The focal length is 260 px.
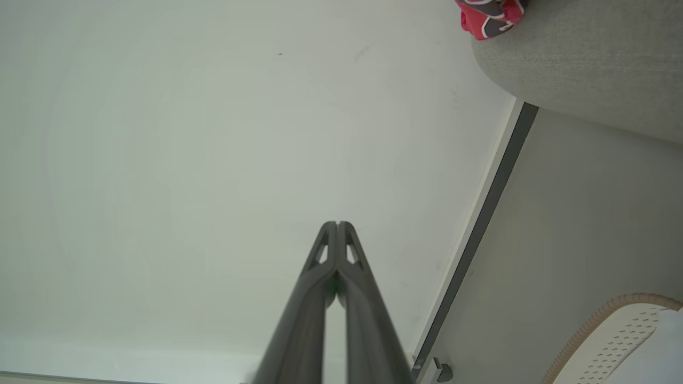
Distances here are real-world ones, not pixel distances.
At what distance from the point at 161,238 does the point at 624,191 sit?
1.018 metres

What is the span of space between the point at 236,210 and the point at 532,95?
64.1cm

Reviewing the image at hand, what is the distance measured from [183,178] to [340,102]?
418 millimetres

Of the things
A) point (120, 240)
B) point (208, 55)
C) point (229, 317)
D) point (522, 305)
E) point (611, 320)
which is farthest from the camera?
point (229, 317)

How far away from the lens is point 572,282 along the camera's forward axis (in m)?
0.490

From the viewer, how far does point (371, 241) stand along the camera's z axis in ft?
2.463

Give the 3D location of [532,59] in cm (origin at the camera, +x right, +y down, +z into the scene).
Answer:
(17.6, -14.0, 22.6)

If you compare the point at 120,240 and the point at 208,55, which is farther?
the point at 120,240

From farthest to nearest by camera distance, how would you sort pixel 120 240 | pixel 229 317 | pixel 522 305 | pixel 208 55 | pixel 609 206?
1. pixel 229 317
2. pixel 120 240
3. pixel 522 305
4. pixel 208 55
5. pixel 609 206

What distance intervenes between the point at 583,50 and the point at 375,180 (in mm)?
493

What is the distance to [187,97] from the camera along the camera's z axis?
0.541 metres

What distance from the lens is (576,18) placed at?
169mm

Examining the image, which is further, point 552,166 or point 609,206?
point 552,166

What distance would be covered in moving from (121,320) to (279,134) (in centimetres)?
85.7

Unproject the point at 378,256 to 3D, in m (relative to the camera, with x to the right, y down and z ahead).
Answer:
(0.117, 0.129, 0.779)

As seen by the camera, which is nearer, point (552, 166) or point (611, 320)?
point (611, 320)

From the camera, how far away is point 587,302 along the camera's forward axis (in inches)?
17.89

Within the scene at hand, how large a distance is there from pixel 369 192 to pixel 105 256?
0.772 metres

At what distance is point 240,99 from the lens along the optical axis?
0.550 meters

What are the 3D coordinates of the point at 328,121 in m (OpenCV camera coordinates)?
(-0.023, -0.205, 0.583)

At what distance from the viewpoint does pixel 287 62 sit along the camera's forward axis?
52.1 centimetres

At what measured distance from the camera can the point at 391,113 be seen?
0.580m

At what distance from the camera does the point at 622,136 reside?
0.411 meters
